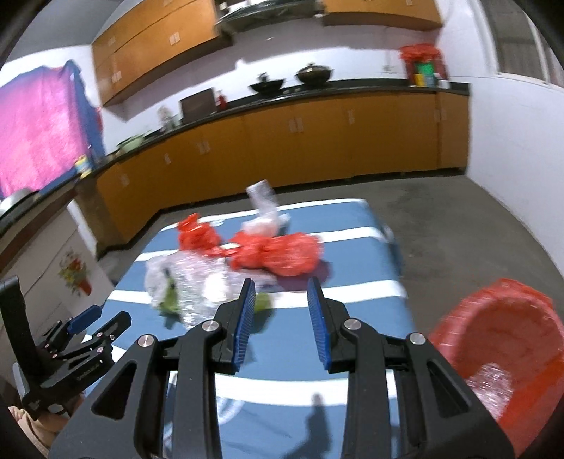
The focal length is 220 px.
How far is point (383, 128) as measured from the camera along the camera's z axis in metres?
1.386

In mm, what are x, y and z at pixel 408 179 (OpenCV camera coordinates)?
(1075, -420, 1590)

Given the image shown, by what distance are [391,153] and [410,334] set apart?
1.755 meters

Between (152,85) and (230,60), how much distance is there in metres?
0.986

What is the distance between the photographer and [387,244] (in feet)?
1.155

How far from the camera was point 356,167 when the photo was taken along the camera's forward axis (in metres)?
1.599

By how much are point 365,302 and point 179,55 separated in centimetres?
225.9

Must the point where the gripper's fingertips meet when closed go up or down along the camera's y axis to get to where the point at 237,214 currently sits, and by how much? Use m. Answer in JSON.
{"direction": "up", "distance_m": 0.074}

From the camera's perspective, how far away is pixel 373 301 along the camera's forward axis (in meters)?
0.251

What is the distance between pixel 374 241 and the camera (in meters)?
0.346

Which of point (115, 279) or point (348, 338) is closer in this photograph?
point (348, 338)

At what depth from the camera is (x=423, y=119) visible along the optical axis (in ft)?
4.165

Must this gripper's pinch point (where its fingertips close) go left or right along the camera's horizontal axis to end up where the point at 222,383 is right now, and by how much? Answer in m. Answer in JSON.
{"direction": "left", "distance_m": 0.068}

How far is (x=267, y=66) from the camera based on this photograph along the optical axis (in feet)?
5.412

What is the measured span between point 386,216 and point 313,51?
5.393 feet

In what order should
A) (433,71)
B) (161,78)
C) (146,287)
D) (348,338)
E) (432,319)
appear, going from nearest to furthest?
(348,338) < (146,287) < (432,319) < (433,71) < (161,78)

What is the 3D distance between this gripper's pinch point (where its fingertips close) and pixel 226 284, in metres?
0.140

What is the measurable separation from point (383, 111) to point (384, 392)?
1.723 metres

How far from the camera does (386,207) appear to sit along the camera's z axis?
1.326 metres

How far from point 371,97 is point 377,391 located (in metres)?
1.697

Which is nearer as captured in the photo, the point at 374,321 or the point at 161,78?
the point at 374,321

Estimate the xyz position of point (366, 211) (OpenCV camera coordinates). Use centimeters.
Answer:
(17.6, -3.8, 43.1)

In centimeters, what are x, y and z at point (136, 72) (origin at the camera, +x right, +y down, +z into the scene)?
(-144.4, -156.5, 136.5)

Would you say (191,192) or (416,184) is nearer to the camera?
(416,184)

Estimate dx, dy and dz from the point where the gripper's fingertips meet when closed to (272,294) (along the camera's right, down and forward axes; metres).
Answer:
(-0.015, 0.056, 0.171)

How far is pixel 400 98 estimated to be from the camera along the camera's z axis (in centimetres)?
122.3

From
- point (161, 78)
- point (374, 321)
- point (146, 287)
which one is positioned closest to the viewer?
point (374, 321)
